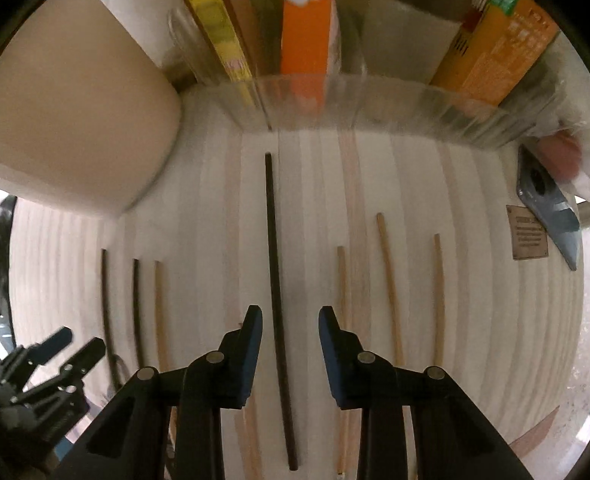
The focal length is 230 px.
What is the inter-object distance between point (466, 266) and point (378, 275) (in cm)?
7.2

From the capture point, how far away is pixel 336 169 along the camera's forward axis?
6.01 inches

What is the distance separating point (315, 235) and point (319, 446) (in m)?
0.159

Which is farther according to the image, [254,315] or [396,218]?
[396,218]

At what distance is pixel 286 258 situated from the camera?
5.76 inches

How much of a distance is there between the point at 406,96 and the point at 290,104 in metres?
0.095

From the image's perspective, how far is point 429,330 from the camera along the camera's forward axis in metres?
0.130

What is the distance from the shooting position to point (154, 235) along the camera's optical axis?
160mm

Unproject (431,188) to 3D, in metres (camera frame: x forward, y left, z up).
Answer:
(0.147, -0.099, 0.039)

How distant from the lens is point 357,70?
142 millimetres

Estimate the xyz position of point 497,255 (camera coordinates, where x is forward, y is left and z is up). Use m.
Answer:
(0.134, -0.161, -0.010)

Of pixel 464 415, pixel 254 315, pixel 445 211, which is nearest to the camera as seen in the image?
pixel 464 415

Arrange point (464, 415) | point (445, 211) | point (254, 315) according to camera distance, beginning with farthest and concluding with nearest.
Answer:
point (445, 211), point (254, 315), point (464, 415)

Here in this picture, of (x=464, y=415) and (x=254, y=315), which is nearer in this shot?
(x=464, y=415)

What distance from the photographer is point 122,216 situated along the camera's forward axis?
167 mm

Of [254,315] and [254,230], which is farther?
[254,230]

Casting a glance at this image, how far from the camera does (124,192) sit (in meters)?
0.156

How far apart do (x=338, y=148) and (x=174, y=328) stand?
0.176 meters

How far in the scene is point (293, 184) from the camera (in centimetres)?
15.4

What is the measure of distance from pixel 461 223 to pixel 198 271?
0.194m

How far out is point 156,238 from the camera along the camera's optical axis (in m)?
0.159

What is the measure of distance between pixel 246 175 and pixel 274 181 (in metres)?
0.021

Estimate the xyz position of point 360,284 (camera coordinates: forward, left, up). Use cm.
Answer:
(14.0, -4.1, -2.8)
